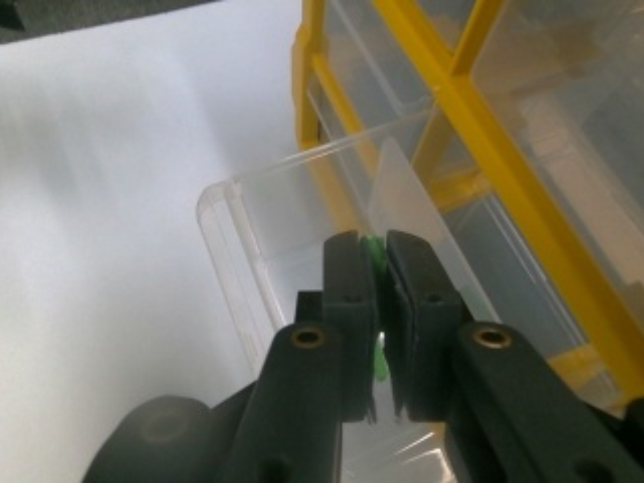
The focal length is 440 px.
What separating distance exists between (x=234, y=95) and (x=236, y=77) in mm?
23

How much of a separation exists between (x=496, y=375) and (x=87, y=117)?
1.437 feet

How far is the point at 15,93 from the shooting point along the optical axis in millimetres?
410

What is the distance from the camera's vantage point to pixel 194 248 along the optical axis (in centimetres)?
35.8

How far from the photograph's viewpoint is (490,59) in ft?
0.489

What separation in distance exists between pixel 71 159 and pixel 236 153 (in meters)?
0.142

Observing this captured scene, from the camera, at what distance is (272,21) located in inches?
18.35

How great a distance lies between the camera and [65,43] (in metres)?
0.438

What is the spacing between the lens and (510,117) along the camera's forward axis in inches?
5.89

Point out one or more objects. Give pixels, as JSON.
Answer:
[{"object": "open drawer", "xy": [252, 242]}]

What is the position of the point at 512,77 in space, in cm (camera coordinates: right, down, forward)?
(6.6, -5.7, 14.9)

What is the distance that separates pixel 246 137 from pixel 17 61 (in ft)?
0.782

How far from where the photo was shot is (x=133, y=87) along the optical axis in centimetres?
42.0

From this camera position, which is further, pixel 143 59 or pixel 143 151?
pixel 143 59

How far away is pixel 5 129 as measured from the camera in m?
0.393

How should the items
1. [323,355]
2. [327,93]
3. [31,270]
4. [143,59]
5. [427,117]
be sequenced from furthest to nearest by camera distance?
[143,59], [31,270], [327,93], [427,117], [323,355]

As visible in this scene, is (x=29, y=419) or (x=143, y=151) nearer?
(x=29, y=419)

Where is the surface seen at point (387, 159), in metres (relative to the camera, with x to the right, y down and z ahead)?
(0.027, -0.033, 0.178)
